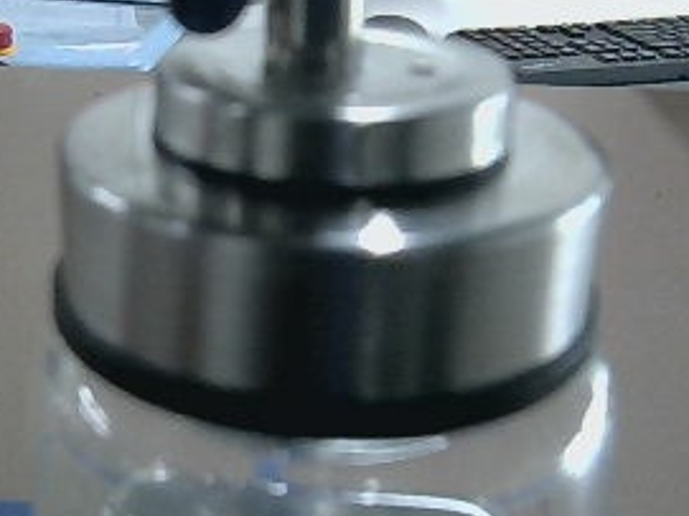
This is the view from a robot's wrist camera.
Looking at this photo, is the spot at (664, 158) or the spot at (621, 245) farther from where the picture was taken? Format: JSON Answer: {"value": "spot at (664, 158)"}
